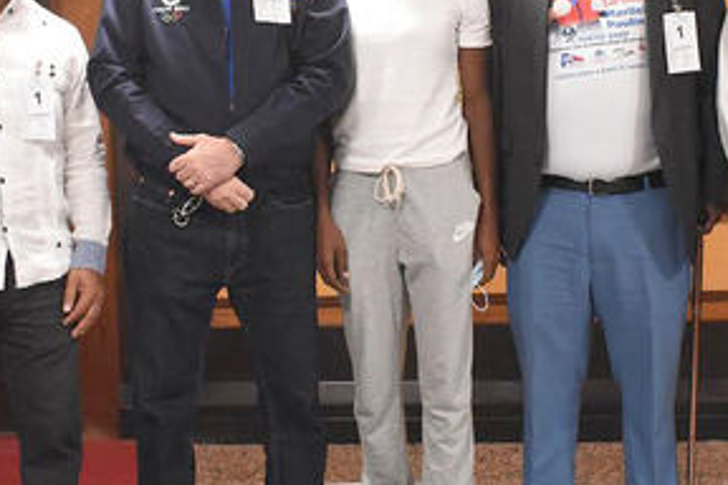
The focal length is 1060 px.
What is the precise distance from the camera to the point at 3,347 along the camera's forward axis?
2.56 metres

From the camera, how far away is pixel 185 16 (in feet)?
8.08

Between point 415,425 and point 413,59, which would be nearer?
point 413,59

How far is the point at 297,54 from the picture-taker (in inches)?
99.0

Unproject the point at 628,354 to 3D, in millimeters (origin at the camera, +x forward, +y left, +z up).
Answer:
(2663, -662, -280)

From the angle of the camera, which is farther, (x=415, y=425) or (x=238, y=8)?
(x=415, y=425)

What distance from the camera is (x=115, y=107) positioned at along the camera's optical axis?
2431mm

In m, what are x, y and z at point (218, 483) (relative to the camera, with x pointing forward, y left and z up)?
(3.77, 0.50, -0.83)

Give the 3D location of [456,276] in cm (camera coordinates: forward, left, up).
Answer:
(259, -23, -8)

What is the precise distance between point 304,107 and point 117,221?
6.87ft

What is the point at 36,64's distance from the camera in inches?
98.6

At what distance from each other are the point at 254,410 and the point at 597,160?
2.10 metres

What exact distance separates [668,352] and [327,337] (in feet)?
6.23

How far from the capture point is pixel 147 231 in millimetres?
2512

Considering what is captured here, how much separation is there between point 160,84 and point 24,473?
970 mm

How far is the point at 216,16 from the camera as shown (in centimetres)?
247

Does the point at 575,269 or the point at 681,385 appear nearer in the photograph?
the point at 575,269

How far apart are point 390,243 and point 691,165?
2.49 ft

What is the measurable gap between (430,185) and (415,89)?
234 millimetres

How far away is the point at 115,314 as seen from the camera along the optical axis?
431 cm

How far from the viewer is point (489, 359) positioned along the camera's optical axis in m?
4.24
